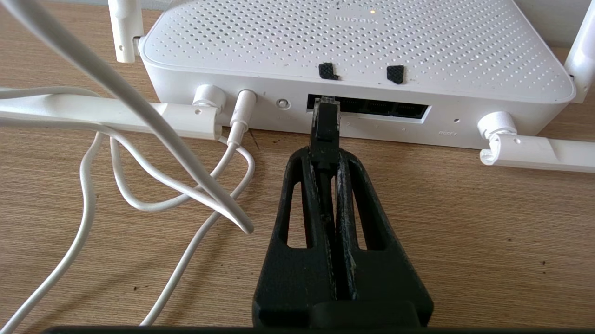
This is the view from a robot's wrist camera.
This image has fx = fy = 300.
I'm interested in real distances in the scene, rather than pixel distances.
Measured point to point, pixel <18, 111> and pixel <82, 136> are 2.5 cm apart.
The depth at pixel <393, 81> is 12.7 cm.
Straight-line distance, pixel <393, 81> to pixel <168, 53>: 9.7 cm.
The z-distance from the camera to pixel <82, 136> is 14.3 cm.
